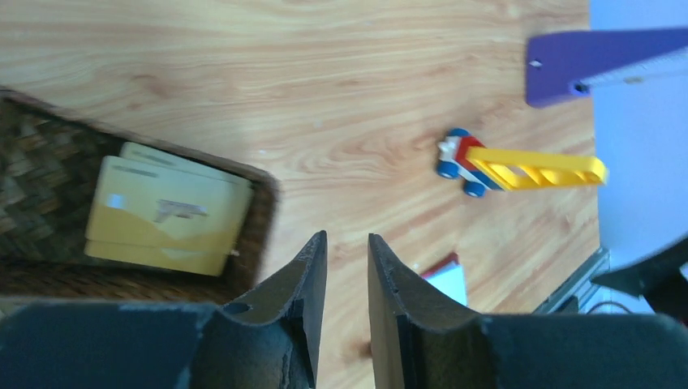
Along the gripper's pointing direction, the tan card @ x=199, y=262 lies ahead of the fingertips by 0.043 m.
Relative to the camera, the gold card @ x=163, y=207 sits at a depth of 0.238 m.
